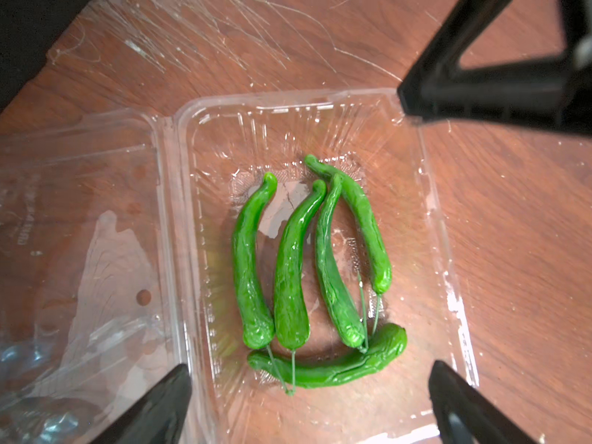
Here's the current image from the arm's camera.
(1) What's the depth of pixel (255, 280) in this frame? No need to be exact.
Solution: The camera is 15 cm from pixel (255, 280).
(2) Can you measure pixel (336, 393) to pixel (430, 390)? No need to be exact.
Solution: Roughly 9 cm.
(3) Where along the depth axis is pixel (30, 257), counting from the camera? No need to be exact.
Solution: Estimated at 16 cm.
(4) For the log: distance between pixel (481, 162) and pixel (81, 193)? No need to be exact.
Solution: The distance is about 29 cm.
(5) Which has the larger distance to the camera, pixel (430, 390) or pixel (117, 350)?
Solution: It would be pixel (117, 350).
